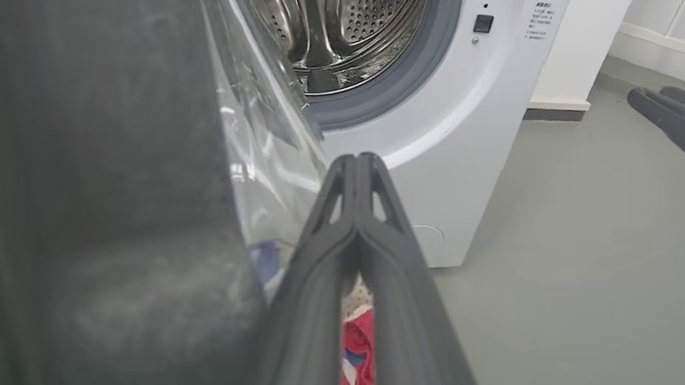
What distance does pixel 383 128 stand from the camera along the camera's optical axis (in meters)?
0.582

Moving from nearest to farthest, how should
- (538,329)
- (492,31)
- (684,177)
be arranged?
(492,31), (538,329), (684,177)

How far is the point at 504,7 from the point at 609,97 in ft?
4.494

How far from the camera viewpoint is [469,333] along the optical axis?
0.729 m

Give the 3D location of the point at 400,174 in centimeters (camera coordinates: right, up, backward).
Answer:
(8.5, 2.7, -61.0)

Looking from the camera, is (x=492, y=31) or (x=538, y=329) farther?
(x=538, y=329)

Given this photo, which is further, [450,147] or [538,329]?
[538,329]

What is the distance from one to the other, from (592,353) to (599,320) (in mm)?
83

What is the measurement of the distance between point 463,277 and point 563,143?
684mm

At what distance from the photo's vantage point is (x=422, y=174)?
623 mm

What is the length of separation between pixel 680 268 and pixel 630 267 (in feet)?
0.416

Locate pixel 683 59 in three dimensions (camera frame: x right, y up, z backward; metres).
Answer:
(1.434, 0.548, -1.571)

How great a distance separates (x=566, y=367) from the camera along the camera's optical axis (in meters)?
0.696

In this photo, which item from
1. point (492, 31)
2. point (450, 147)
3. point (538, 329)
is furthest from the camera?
point (538, 329)

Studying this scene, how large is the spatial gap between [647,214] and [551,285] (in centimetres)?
43.2

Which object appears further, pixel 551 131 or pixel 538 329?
pixel 551 131

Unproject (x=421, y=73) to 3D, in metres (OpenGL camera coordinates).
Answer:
(0.103, 0.157, -0.534)

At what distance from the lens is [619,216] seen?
998 millimetres

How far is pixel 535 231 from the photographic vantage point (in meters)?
0.933

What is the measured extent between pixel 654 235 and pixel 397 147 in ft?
2.537

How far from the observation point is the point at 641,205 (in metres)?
1.039

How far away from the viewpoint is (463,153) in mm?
607

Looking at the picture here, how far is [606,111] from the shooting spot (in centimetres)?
143.9
